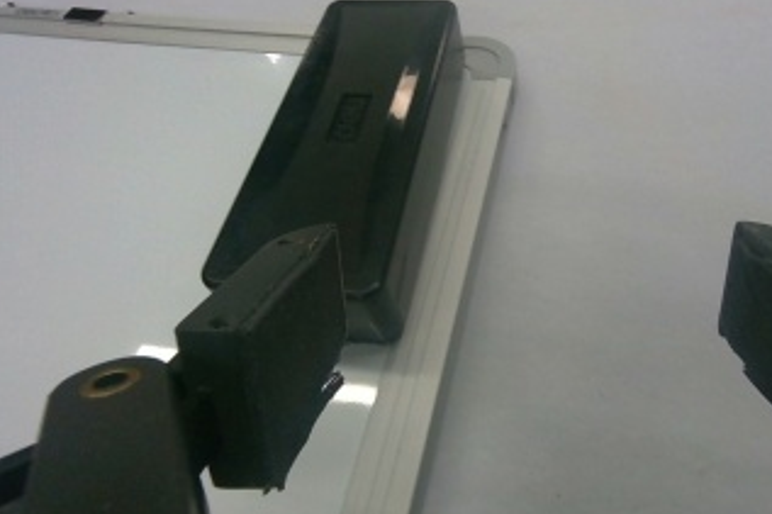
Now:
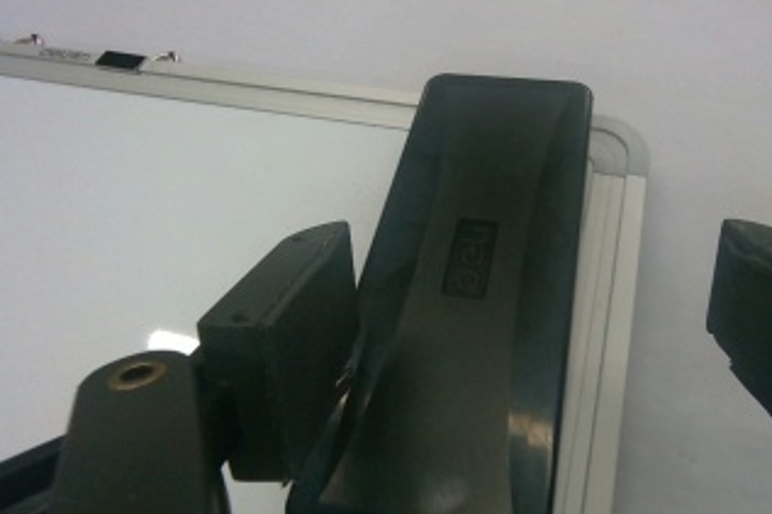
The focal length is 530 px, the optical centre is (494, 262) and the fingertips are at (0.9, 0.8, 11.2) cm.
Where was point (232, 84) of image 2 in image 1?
[174, 28]
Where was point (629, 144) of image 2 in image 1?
[499, 54]
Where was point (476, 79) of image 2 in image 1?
[364, 3]
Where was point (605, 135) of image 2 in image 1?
[479, 50]
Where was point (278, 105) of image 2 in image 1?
[214, 43]
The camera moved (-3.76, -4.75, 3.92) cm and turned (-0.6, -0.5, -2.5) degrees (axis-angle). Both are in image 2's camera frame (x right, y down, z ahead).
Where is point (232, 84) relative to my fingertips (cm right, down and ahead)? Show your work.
Same point in image 1: (174, 28)
Lens distortion: small
Without the rotation = (174, 28) rotated by (0.6, 0.5, 2.5) degrees = (189, 9)
Disparity in y = 9 − 84 = -75 px
Pixels from centre = 9 − 262 = -253 px
Depth = (focal length × move down − pixels from centre × move ahead) ÷ disparity = (530 × (-4.75) − (-253) × 3.92) ÷ (-75) = (-2517.5 − (-991.76)) ÷ (-75) = -1525.74 ÷ (-75) = 20.3 cm
Right of the camera = (x − centre x) × depth ÷ focal length = (232 − 494) × 20.3 ÷ 530 = -10.0 cm
Down from the camera = (y − centre y) × depth ÷ focal length = (84 − 262) × 20.3 ÷ 530 = -6.8 cm
From the fingertips = (right, down, depth) − fingertips = (-10.0, -6.8, 20.3) − (0.9, 0.8, 11.2) = (-10.9, -7.6, 9.1) cm
Is that point where the fingertips would close? no
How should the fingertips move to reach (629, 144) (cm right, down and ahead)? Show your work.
Same point in image 1: (499, 54)
Lens distortion: small
Without the rotation = (499, 54) rotated by (0.6, 0.5, 2.5) degrees = (513, 48)
Disparity in x = 513 − 629 = -116 px
Pixels from centre = 513 − 494 = 19 px
Depth = (focal length × move right − pixels from centre × move ahead) ÷ disparity = (530 × (-3.76) − 19 × 3.92) ÷ (-116) = (-1992.8 − 74.48) ÷ (-116) = -2067.28 ÷ (-116) = 17.8 cm
Right of the camera = (x − centre x) × depth ÷ focal length = (629 − 494) × 17.8 ÷ 530 = 4.5 cm
Down from the camera = (y − centre y) × depth ÷ focal length = (144 − 262) × 17.8 ÷ 530 = -4.0 cm
From the fingertips = (right, down, depth) − fingertips = (4.5, -4.0, 17.8) − (0.9, 0.8, 11.2) = (3.6, -4.8, 6.6) cm
Is that point where the fingertips would close? no
